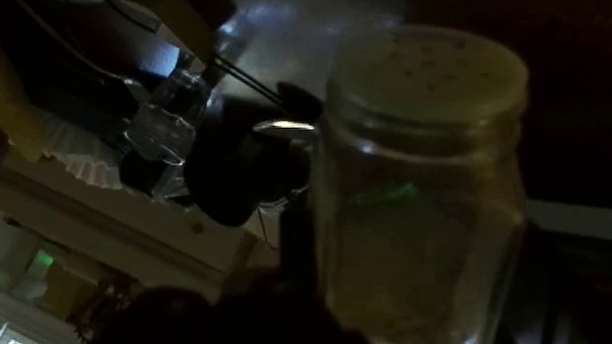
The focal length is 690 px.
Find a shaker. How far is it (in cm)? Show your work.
Position in the image: (420, 228)
Opposite edges: (311, 210), (524, 220)
Size in the image = sqrt((524 - 311)^2 + (220 - 210)^2) = 213 px
Real size ≈ 4.5 cm
Depth = focal length * real size / size in the image = 690 * 4.5 / 213 = 14.6 cm
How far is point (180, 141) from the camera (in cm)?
54.0
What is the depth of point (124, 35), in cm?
55.2
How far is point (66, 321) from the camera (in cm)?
241.4
